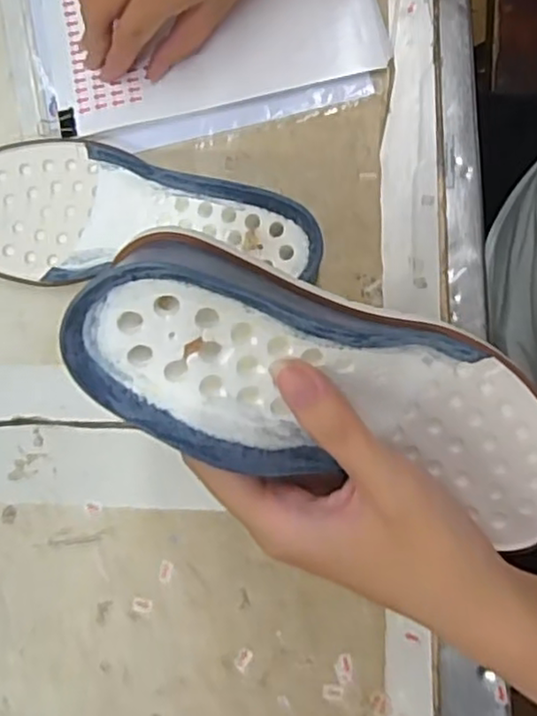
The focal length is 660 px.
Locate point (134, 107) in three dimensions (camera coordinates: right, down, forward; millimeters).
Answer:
(-85, -160, 403)

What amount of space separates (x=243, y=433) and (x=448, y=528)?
86 millimetres

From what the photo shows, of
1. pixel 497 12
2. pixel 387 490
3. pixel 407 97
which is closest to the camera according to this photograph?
pixel 387 490

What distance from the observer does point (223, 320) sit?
0.789 feet

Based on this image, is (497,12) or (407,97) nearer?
(407,97)

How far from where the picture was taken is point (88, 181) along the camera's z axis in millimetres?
406

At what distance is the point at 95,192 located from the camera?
405 millimetres

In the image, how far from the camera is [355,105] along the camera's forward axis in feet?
1.277

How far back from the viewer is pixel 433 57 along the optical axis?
385 mm

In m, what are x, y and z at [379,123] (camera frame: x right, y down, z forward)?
(0.069, -0.148, 0.389)

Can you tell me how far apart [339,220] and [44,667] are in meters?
0.296

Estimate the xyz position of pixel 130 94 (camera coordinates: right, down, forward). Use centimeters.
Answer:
(-8.8, -16.9, 40.3)

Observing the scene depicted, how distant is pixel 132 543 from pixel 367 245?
219mm

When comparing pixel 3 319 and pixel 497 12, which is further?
pixel 497 12

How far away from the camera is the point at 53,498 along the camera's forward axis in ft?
1.386

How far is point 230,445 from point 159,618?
198mm

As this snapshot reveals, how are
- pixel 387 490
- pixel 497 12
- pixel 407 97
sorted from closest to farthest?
1. pixel 387 490
2. pixel 407 97
3. pixel 497 12

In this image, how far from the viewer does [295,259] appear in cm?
34.9

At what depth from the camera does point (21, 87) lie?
0.419 meters

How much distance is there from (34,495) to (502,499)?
0.862 feet

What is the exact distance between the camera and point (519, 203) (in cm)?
46.7

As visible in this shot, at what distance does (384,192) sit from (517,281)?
0.385 feet

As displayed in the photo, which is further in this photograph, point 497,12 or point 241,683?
point 497,12
